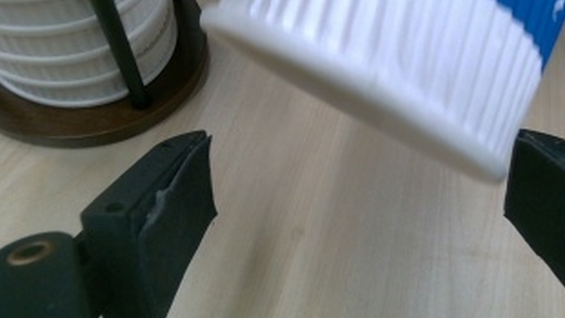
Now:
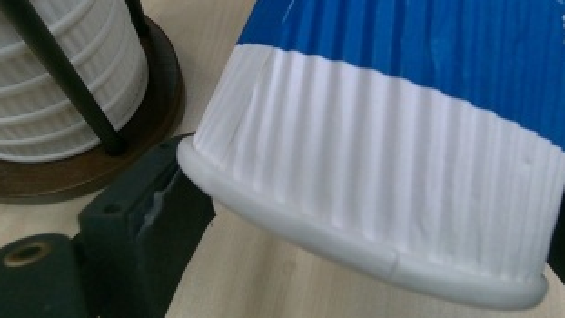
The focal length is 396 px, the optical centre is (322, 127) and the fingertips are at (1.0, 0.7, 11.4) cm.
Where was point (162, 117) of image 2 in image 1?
[185, 80]
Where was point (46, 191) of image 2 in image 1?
[72, 136]
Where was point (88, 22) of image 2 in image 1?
out of view
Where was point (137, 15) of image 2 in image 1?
out of view
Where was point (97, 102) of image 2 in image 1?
[132, 52]
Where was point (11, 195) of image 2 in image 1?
[38, 135]
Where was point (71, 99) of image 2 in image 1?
[111, 45]
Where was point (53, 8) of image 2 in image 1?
out of view
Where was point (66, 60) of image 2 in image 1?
[113, 5]
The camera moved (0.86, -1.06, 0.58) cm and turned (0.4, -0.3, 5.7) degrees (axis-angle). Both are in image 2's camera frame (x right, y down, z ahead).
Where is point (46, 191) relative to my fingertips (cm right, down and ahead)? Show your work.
In image 1: (72, 136)
Lens distortion: small
With the camera's turn undone = (72, 136) rotated by (-0.4, 0.3, -5.7) degrees = (77, 163)
Disparity in x = 77 - 46 = 31 px
Pixels from centre = 77 - 322 = -245 px
Depth = (focal length * move right - pixels from centre * move ahead) / disparity = (396 * 0.86 - (-245) * 0.58) / 31 = (340.56 - (-142.1)) / 31 = 482.66 / 31 = 15.6 cm
Right of the camera = (x - centre x) * depth / focal length = (46 - 322) * 15.6 / 396 = -10.9 cm
Down from the camera = (y - centre y) * depth / focal length = (191 - 127) * 15.6 / 396 = 2.5 cm
Offset = (right, down, depth) - fingertips = (-10.9, 2.5, 15.6) - (1.0, 0.7, 11.4) = (-11.9, 1.8, 4.2) cm
Between the fingers? no
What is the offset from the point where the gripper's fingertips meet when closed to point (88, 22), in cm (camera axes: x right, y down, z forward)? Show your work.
In image 1: out of view, so can't triangulate
Depth by eye ≈ 12.8 cm
Right of the camera = (x - centre x) * depth / focal length = (88 - 322) * 12.8 / 396 = -7.6 cm
Down from the camera = (y - centre y) * depth / focal length = (22 - 127) * 12.8 / 396 = -3.4 cm
Offset = (right, down, depth) - fingertips = (-7.6, -3.4, 12.8) - (1.0, 0.7, 11.4) = (-8.6, -4.1, 1.4) cm
Between the fingers? no
